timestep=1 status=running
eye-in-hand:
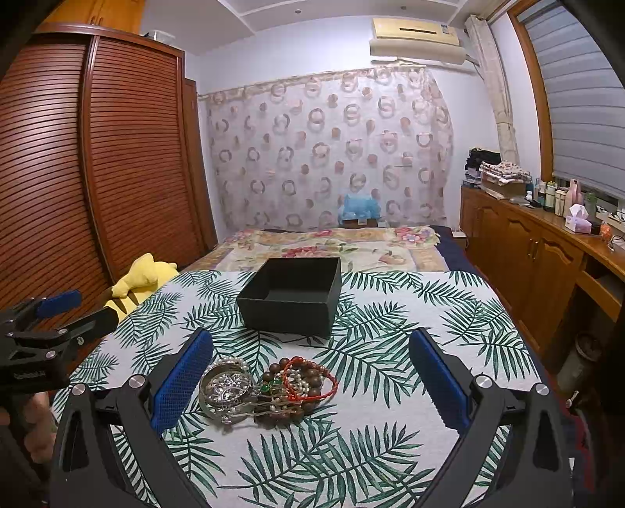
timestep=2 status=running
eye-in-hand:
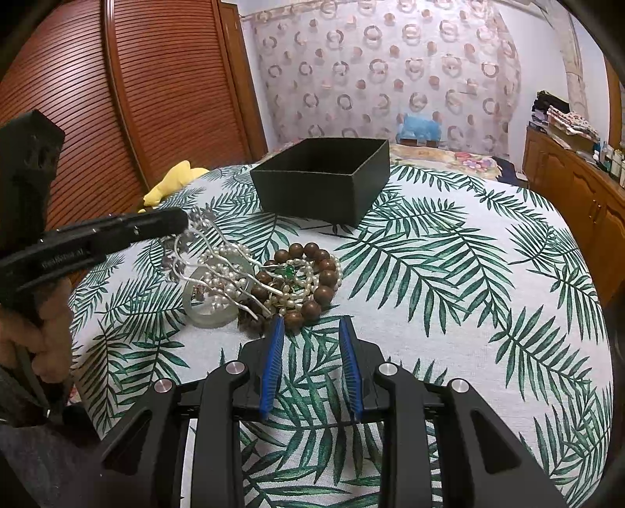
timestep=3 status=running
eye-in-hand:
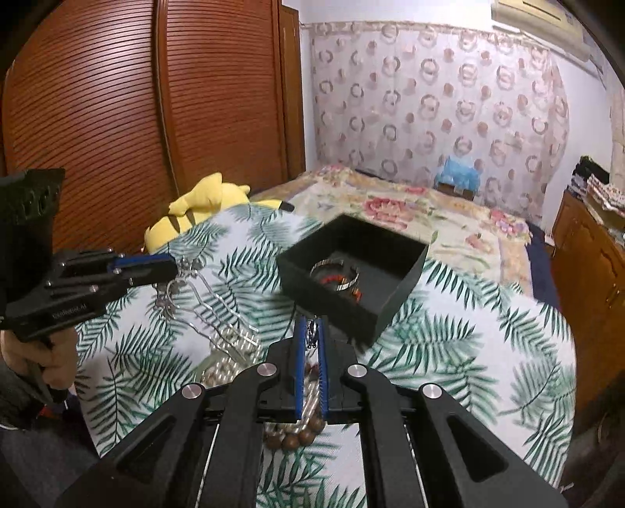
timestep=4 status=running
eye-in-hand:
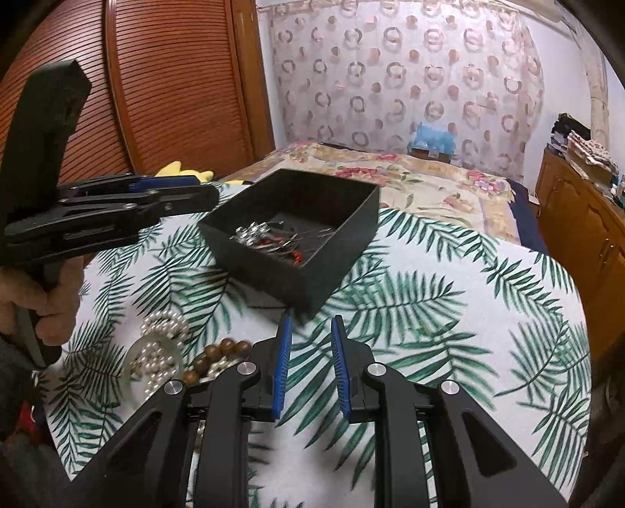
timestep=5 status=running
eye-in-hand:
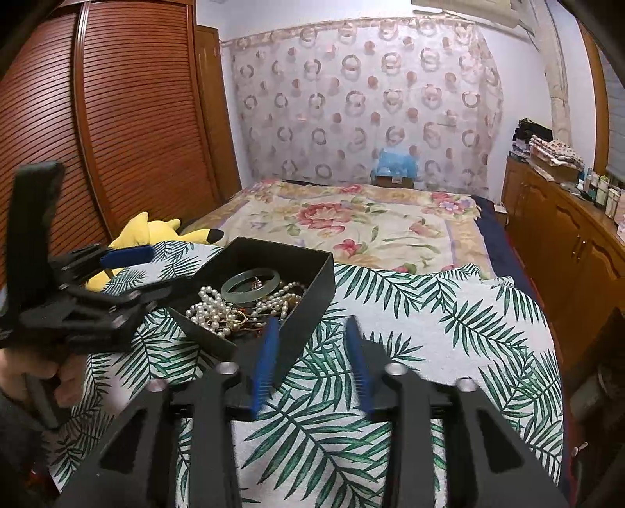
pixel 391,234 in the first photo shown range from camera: 1.4 m
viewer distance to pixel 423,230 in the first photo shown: 1.4 m
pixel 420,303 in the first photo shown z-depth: 0.3 m
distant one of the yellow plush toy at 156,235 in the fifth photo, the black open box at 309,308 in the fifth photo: the yellow plush toy
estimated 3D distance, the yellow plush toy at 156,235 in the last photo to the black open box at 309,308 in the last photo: 0.7 m
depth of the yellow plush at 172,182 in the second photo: 0.7 m
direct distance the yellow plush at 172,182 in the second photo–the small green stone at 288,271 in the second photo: 0.7 m
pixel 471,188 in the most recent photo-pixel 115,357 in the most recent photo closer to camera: pixel 115,357 in the most recent photo
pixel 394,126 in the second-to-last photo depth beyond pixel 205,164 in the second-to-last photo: 0.6 m
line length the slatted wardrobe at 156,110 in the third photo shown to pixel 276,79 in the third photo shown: 0.7 m
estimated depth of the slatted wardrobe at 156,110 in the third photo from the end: 0.7 m
